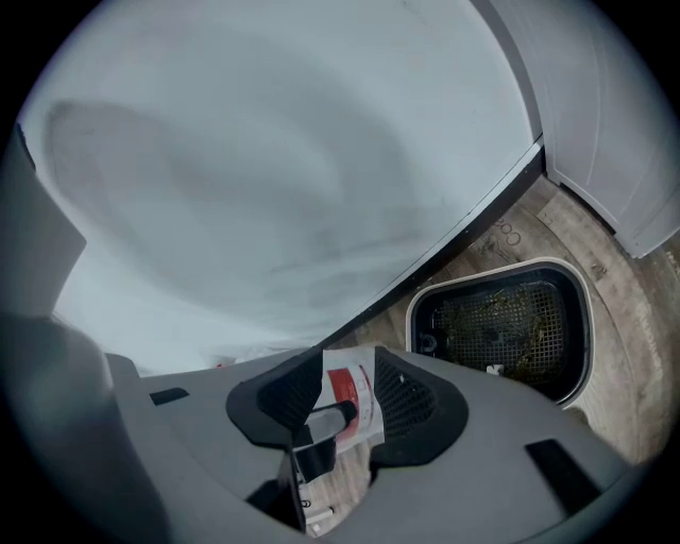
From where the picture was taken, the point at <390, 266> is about 0.363 m away.
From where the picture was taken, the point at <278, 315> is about 0.429 m away.
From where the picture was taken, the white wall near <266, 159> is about 0.150 m away.
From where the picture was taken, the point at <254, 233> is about 0.220 m away.
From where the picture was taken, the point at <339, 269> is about 0.332 m away.
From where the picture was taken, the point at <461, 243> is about 0.357 m away.
